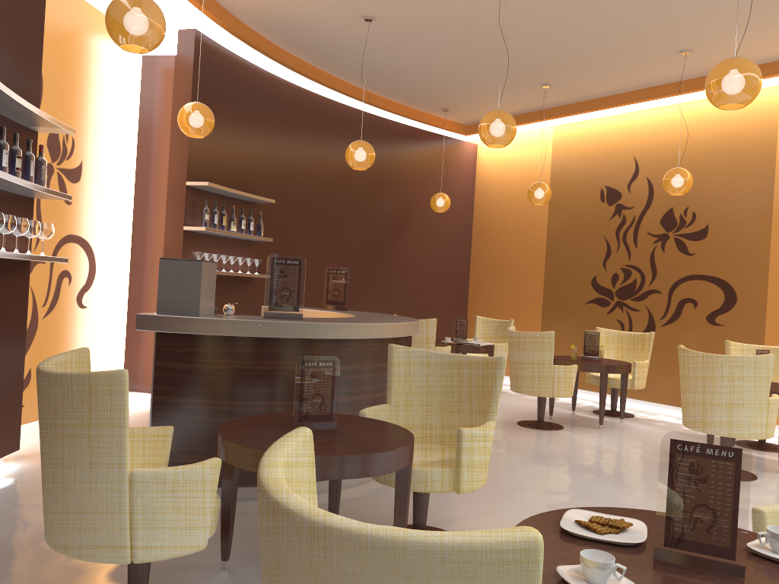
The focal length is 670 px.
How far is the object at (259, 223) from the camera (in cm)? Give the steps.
Opposite edges: (260, 211), (260, 236)
Real size ≈ 29.4 cm
Size in the image = 236 - 211 = 25 px
Depth = focal length · real size / size in the image = 670 · 29.4 / 25 = 787.9 cm
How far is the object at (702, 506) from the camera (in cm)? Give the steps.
Opposite edges: (701, 436), (692, 570)
Real size ≈ 33.7 cm
Size in the image = √((701 - 692)² + (570 - 436)²) = 134 px
Depth = focal length · real size / size in the image = 670 · 33.7 / 134 = 168.5 cm
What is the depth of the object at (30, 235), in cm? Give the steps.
Opposite edges: (40, 221), (26, 253)
Real size ≈ 21.7 cm
Size in the image = √((40 - 26)² + (253 - 221)²) = 35 px
Depth = focal length · real size / size in the image = 670 · 21.7 / 35 = 415.4 cm
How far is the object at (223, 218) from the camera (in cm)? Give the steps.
Opposite edges: (223, 203), (223, 230)
Real size ≈ 28.9 cm
Size in the image = 230 - 203 = 27 px
Depth = focal length · real size / size in the image = 670 · 28.9 / 27 = 717.1 cm
